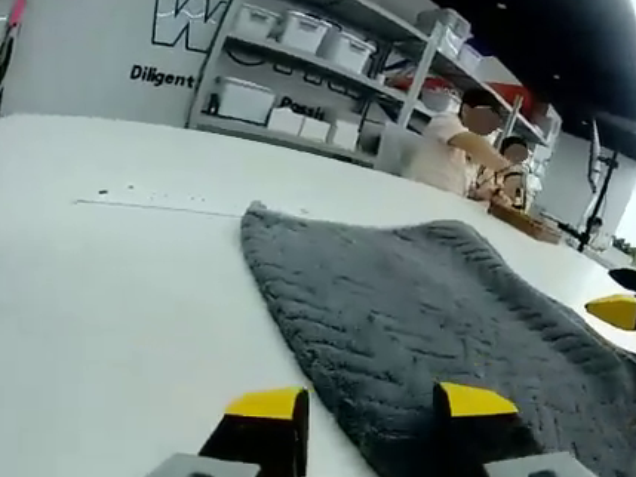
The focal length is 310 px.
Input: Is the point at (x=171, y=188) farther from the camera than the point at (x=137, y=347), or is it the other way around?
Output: point at (x=171, y=188)
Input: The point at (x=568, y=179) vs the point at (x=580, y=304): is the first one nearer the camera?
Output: no
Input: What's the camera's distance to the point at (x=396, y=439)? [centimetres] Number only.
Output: 10.1
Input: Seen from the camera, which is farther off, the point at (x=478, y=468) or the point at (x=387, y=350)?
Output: point at (x=387, y=350)
